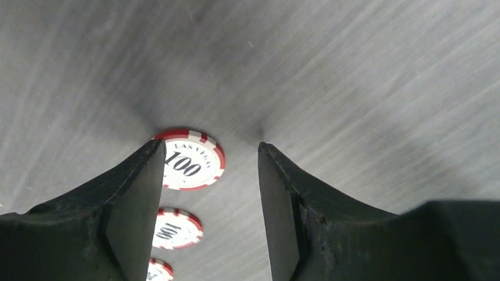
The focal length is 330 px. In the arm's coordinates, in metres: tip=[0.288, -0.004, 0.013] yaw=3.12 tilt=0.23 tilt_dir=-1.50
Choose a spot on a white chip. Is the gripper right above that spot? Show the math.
White chip: pixel (194, 164)
Where the gripper would land: (209, 144)
Error right in the image ≈ -0.008 m
Error up in the image ≈ -0.014 m
Image right, in the arm's axes = (cos(yaw), sin(yaw)) = (cos(3.12), sin(3.12)) = (-1.000, 0.022)
Image up, in the arm's axes = (-sin(yaw), cos(yaw)) = (-0.022, -1.000)
Move = error right * image right + error up * image up = -0.008 * (-1.000, 0.022) + (-0.014) * (-0.022, -1.000) = (0.008, 0.014) m
Goal = tip + move = (0.288, -0.004) + (0.008, 0.014) = (0.296, 0.010) m
Length of the move = sqrt(0.008^2 + 0.014^2) = 0.016 m
Lined up (within 0.02 m)? 0.016 < 0.02, so yes
